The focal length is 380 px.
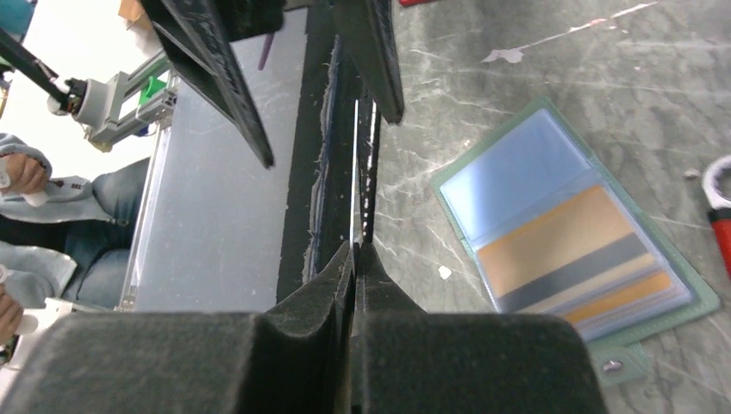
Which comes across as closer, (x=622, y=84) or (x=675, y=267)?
(x=675, y=267)

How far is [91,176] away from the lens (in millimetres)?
1038

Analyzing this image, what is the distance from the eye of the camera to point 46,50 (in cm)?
204.6

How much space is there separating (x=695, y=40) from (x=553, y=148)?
0.097 m

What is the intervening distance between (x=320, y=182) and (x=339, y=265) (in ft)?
0.929

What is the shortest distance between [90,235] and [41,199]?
133 mm

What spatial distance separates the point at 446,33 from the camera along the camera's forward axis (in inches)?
13.30

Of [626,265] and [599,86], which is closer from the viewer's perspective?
[626,265]

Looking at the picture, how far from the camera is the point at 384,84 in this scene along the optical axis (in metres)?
0.162

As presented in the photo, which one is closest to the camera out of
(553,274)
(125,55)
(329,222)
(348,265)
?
(348,265)

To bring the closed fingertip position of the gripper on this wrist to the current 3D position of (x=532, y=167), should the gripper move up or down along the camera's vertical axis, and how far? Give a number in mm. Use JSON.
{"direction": "up", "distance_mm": 44}

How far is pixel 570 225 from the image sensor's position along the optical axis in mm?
221

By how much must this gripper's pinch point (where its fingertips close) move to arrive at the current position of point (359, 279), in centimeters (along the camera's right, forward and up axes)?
(0.2, -4.5, -0.2)

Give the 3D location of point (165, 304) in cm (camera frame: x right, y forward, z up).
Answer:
(-30.7, 55.4, -14.7)

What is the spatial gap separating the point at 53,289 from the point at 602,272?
1100mm

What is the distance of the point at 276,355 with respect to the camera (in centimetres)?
4.1

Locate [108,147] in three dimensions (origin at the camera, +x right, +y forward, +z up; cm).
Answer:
(-67.9, 95.3, 14.7)

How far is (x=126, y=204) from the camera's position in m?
0.953

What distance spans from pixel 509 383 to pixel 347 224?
1.088 ft

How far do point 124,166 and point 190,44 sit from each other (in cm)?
102.2

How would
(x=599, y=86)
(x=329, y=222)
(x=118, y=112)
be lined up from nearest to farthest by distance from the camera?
1. (x=599, y=86)
2. (x=329, y=222)
3. (x=118, y=112)

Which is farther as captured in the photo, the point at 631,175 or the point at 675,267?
the point at 631,175

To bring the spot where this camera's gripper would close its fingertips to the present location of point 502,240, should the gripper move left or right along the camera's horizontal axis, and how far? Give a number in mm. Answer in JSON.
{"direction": "right", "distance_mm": 92}

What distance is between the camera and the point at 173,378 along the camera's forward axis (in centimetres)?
3.0

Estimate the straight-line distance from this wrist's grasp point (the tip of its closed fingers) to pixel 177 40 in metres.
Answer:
0.117

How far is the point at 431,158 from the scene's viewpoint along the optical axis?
1.038ft

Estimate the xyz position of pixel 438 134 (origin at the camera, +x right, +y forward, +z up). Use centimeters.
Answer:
(5.6, 31.8, 6.0)
